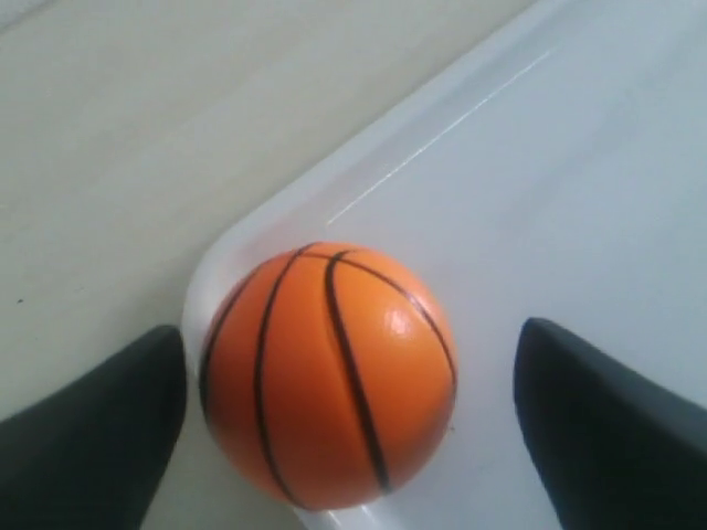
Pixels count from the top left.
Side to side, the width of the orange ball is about 2.1 inches.
